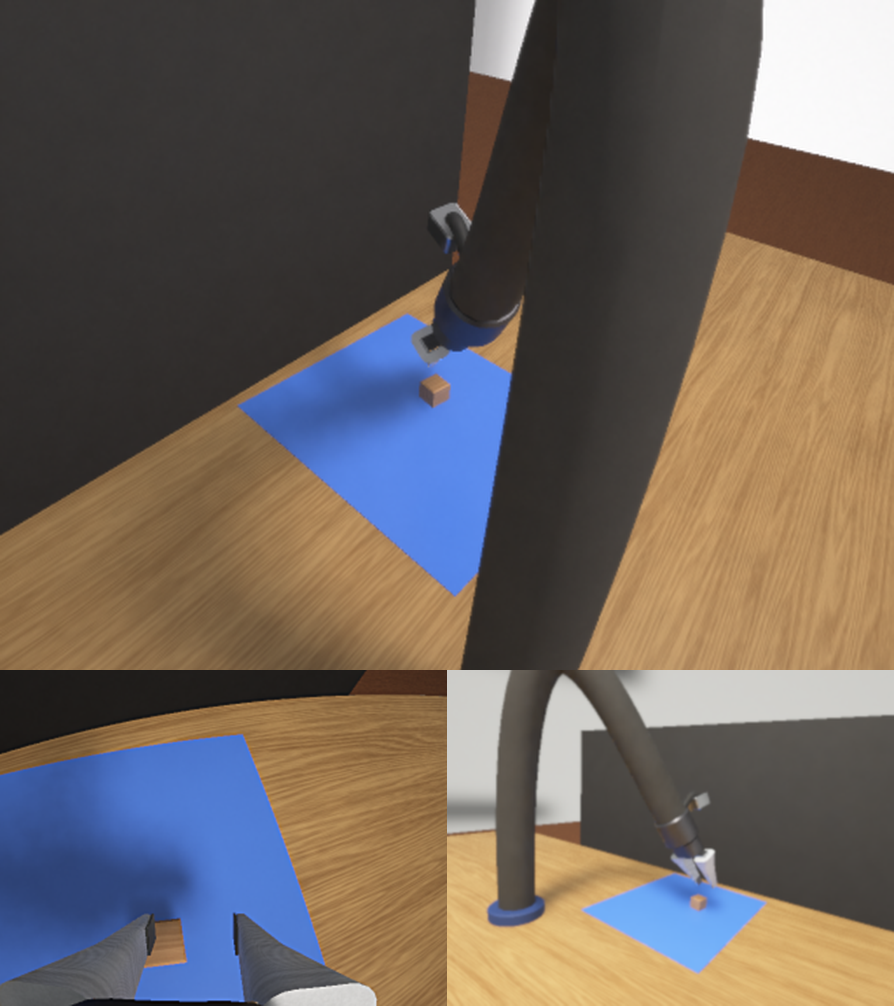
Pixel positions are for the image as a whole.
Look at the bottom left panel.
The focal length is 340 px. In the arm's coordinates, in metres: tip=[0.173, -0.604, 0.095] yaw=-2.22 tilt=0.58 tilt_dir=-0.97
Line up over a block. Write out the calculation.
Block: at (167, 944)
Going straight down, the gripper lands at: (181, 937)
Offset right in the image ≈ -0.010 m
Offset up in the image ≈ -0.006 m
Image right, in the arm's axes = (cos(yaw), sin(yaw)) = (cos(-2.22), sin(-2.22)) = (-0.605, -0.797)
Image up, in the arm's axes = (-sin(yaw), cos(yaw)) = (0.797, -0.605)
Move = offset right * image right + offset up * image up = -0.010 * (-0.605, -0.797) + (-0.006) * (0.797, -0.605) = (0.001, 0.012) m
Goal = tip + move = (0.173, -0.604) + (0.001, 0.012) = (0.174, -0.592) m
Length of the move = sqrt(0.001^2 + 0.012^2) = 0.012 m
Lined up before moving (within 0.02 m)? 0.012 < 0.02, so yes
